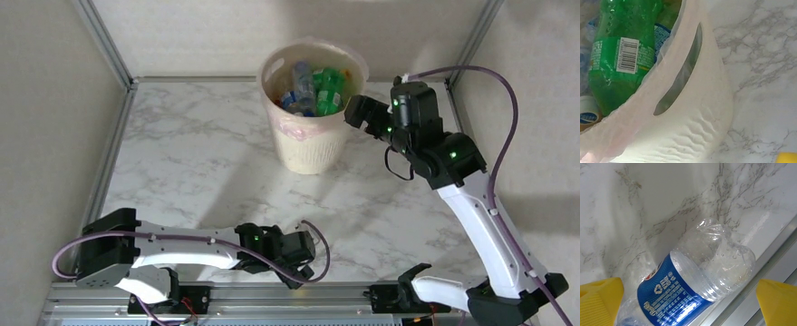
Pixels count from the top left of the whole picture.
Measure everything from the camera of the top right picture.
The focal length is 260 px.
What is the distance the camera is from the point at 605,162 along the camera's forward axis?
20.0 centimetres

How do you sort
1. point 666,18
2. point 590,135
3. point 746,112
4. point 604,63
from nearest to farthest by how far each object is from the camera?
point 590,135
point 604,63
point 666,18
point 746,112

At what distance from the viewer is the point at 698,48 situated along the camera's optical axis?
231mm

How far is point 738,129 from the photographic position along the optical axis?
17.48 inches

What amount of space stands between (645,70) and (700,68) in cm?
5.0

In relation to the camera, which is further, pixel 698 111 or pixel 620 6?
pixel 698 111

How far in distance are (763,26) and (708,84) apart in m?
0.272

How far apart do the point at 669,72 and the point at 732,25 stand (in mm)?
372

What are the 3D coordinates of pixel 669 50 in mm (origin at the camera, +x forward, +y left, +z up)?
(179, 13, 21)

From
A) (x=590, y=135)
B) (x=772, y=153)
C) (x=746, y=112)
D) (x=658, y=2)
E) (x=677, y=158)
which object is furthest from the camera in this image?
(x=746, y=112)

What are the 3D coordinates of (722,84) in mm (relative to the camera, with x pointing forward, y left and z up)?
(341, -42, -3)

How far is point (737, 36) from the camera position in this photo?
1.674 ft

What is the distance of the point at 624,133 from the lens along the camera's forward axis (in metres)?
0.181

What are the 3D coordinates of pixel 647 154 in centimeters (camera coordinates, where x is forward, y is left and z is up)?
(28.0, 4.5, -7.8)

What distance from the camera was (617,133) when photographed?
0.581 ft

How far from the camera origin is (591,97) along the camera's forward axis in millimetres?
287

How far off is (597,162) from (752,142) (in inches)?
11.52

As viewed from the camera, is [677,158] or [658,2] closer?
[658,2]

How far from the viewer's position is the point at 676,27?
0.599ft

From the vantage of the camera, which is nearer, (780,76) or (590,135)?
(590,135)

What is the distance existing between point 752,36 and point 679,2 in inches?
9.58

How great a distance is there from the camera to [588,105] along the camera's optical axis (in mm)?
279

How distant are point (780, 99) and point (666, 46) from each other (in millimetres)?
312
